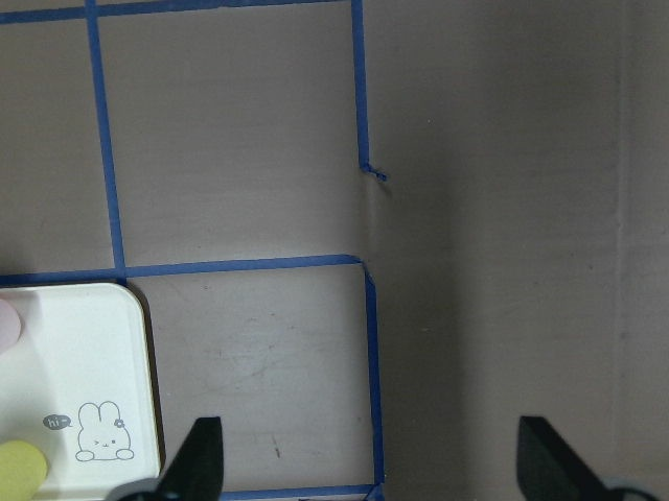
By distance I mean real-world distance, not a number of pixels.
Q1. How far is the point at [513, 287] to the point at [43, 363]?
A1. About 467 mm.

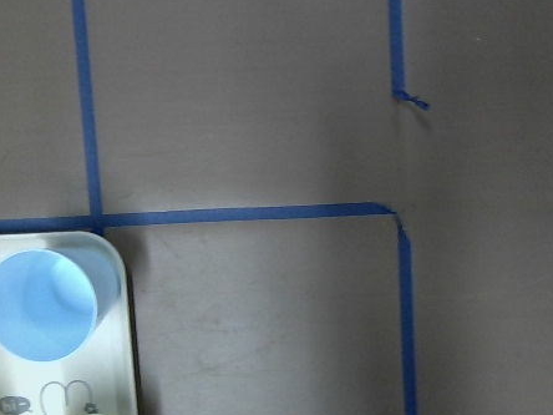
Q2. How far is the point at [449, 0] to the point at [74, 329]?
A2. About 372 mm.

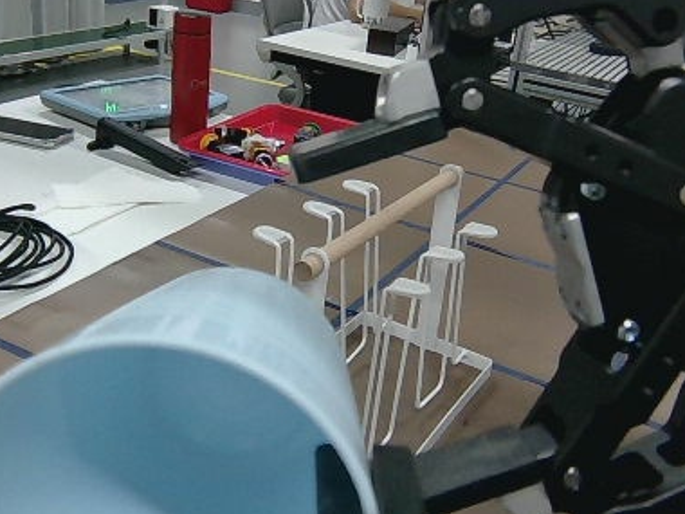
Q3. How far is the point at [345, 491] to the point at [406, 145]?
A3. About 88 mm.

